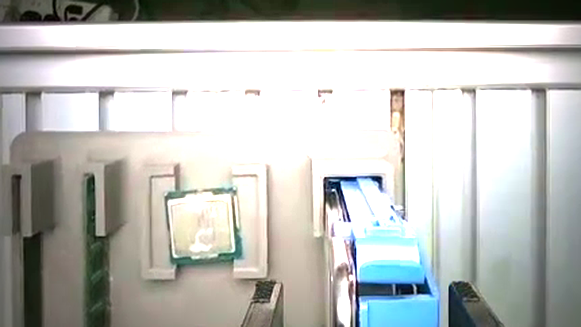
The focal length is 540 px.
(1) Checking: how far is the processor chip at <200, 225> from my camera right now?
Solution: It's 27.3 cm away.
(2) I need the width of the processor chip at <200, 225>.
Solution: Approximately 3.5 cm.
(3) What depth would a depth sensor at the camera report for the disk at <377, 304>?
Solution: I'd say 13.7 cm.
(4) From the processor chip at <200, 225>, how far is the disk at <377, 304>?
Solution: About 15.9 cm, straight-line.
